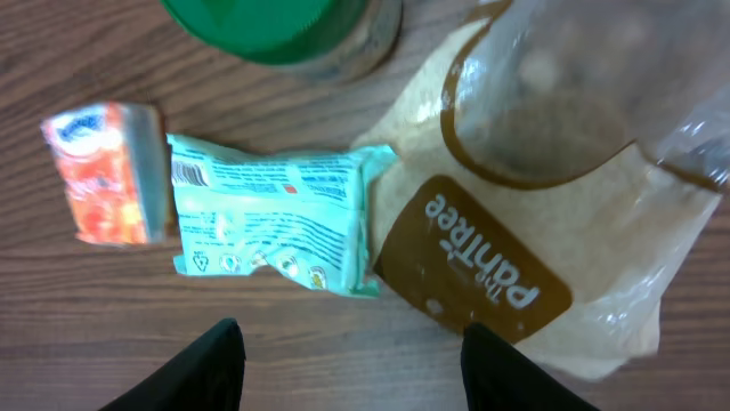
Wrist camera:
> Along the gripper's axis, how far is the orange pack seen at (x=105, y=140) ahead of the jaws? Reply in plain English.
About 11.3 cm, forward only.
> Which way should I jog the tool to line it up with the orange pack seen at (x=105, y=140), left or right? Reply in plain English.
Left, judging by the image.
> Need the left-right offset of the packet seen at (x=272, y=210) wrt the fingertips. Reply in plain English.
Something like 4.3 cm to the left.
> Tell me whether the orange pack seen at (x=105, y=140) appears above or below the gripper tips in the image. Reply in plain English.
The orange pack seen at (x=105, y=140) appears above the gripper tips in the image.
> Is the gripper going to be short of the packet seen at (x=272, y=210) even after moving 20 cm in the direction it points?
No
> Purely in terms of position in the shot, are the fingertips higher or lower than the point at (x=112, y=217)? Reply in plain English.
In the shot, the fingertips appear lower than the point at (x=112, y=217).
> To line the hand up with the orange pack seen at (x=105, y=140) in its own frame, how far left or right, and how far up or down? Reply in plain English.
You'd move 13.3 cm to the left and 2.2 cm up.
